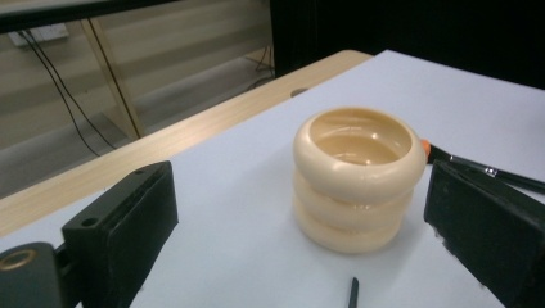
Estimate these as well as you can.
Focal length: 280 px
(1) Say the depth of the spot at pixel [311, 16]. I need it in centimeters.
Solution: 139.0
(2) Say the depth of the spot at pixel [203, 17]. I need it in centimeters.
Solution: 148.4
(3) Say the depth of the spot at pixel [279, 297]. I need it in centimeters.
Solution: 21.8
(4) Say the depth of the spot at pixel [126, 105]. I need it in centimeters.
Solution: 139.4
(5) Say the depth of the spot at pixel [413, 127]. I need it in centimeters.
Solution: 38.7
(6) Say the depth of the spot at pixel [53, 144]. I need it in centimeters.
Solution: 148.5
